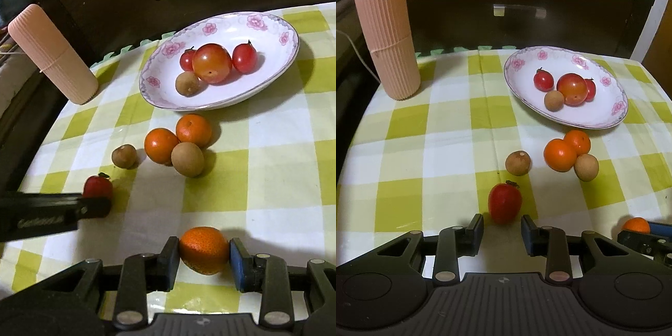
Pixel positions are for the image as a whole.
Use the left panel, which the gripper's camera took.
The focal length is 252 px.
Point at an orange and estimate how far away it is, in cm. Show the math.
Location: (204, 253)
Edge pixels: (204, 226), (204, 274)
Size in the image = 274 - 226 = 48 px
Actual size ≈ 2.7 cm
Distance = focal length × actual size / size in the image = 252 × 2.7 / 48 = 14.2 cm
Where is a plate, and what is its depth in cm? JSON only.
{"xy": [268, 29], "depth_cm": 24.8}
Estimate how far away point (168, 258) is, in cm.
10.5
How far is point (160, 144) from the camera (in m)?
0.214
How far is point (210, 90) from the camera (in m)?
0.251
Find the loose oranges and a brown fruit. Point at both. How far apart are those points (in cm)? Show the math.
Loose oranges: pixel (162, 146), depth ≈ 21.3 cm
Brown fruit: pixel (187, 158), depth ≈ 19.9 cm
Difference in the image plane ≈ 2.6 cm
Depth difference = 21.3 - 19.9 = 1.4 cm
Distance = √(difference in the image plane² + depth difference²) = √(2.6² + 1.4²) = 3.0 cm
